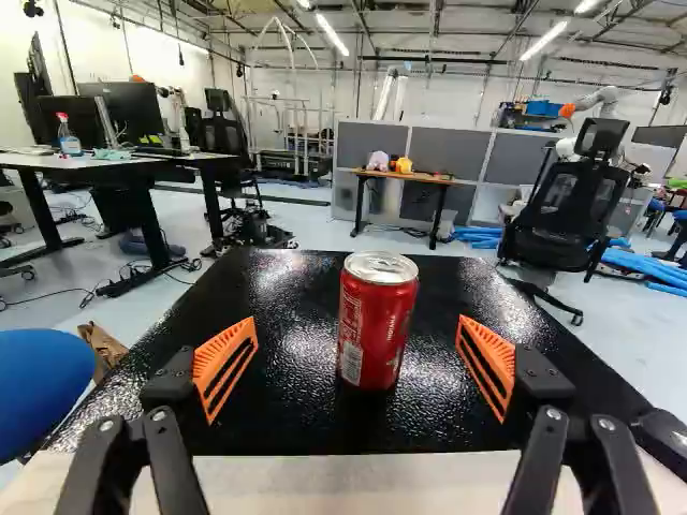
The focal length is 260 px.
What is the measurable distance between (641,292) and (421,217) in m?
2.113

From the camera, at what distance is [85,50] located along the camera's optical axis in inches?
177.97

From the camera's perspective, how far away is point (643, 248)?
9.989ft

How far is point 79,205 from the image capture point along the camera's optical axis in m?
3.191

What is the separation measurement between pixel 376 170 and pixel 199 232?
78.12 inches

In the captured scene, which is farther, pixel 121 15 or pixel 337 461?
pixel 121 15

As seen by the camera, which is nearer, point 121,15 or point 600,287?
point 600,287

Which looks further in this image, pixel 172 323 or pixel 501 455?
pixel 172 323

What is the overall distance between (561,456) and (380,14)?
8.087 metres

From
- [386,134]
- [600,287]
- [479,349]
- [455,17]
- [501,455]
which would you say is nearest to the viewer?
[479,349]

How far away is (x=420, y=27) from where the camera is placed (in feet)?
18.564

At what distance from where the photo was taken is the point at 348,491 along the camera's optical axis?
15.3 cm

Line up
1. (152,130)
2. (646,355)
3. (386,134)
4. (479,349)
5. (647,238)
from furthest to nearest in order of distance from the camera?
(647,238), (386,134), (152,130), (646,355), (479,349)

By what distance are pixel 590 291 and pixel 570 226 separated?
43.56 inches

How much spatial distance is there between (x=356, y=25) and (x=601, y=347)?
7619 millimetres

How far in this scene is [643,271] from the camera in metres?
2.238

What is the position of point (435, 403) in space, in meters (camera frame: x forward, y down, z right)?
(0.214, 0.113, 0.068)

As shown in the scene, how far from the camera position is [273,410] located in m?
0.200

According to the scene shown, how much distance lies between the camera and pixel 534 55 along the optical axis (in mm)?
5664

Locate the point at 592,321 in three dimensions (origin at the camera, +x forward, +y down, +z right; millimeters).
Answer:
(1736, 357, 1639)

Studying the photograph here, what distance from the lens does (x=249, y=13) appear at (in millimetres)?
5742

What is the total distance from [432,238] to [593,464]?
2.701m

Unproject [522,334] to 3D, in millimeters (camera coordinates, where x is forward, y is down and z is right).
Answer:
(301, 77, 199)
